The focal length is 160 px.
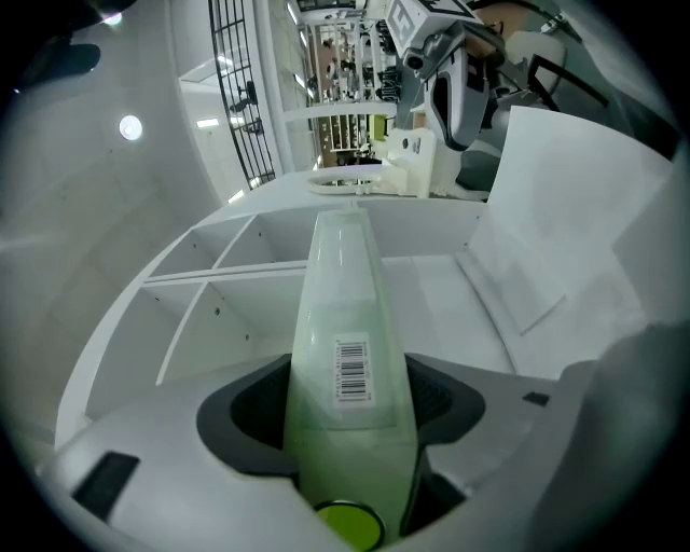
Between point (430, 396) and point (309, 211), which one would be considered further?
point (309, 211)

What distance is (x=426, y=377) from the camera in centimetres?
6.9

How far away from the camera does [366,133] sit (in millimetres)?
5231

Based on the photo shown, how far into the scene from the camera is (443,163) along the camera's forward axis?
811 millimetres

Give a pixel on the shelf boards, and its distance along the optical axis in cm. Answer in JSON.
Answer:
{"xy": [215, 281], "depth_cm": 27.1}

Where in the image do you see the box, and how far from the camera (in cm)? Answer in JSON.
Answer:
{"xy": [348, 322], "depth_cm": 10.2}

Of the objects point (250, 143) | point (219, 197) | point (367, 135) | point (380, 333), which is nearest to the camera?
point (380, 333)

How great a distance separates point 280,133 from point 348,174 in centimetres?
297.3

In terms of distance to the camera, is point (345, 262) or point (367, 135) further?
point (367, 135)

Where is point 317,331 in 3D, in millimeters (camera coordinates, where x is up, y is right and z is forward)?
(-36, -17, 100)

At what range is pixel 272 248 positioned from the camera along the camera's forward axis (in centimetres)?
56.4

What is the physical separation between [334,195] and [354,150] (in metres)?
6.52

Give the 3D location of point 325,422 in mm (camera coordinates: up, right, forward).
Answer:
(-74, -10, 65)

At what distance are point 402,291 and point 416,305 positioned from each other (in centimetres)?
6.8

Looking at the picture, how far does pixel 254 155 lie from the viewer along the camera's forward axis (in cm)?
339.6

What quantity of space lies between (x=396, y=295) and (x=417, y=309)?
0.08 metres

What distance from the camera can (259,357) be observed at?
1.261 feet

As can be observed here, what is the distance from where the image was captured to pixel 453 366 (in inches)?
2.81

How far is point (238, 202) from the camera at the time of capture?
4.440 feet
